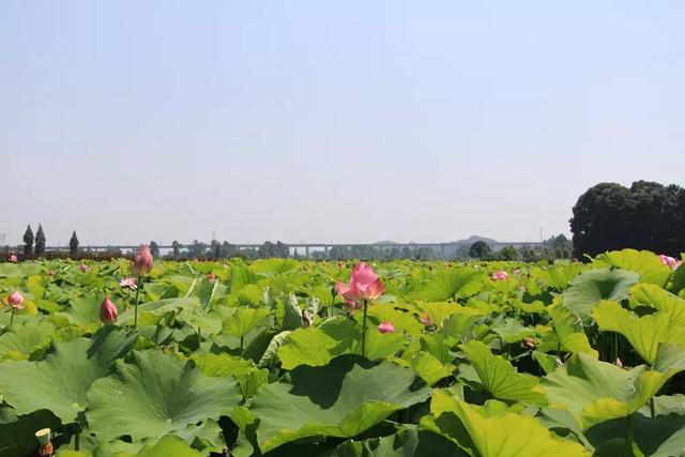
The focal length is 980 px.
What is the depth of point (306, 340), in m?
3.696
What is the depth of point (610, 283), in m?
5.133
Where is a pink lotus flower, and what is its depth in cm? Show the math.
Location: (361, 285)
Edges: (338, 292), (380, 279)
Size in the image = √((380 - 338)² + (292 - 279)²) = 44 px
Real size ≈ 17.9 cm
Depth = focal length × real size / size in the image = 980 × 17.9 / 44 = 398.7 cm
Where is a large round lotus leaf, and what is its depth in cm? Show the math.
Location: (333, 400)
Edges: (258, 417), (427, 387)
Size in the image = √((427 - 258)² + (417 - 387)²) = 172 px
Real size ≈ 58.4 cm
Depth = focal length × real size / size in the image = 980 × 58.4 / 172 = 332.7 cm
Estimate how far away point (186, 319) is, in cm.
474.4
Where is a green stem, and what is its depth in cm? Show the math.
Location: (364, 329)
Edges: (363, 356), (365, 300)
Size in the image = √((365 - 363)² + (356 - 300)²) = 56 px
Real size ≈ 21.6 cm
Depth = focal length × real size / size in the image = 980 × 21.6 / 56 = 378.0 cm
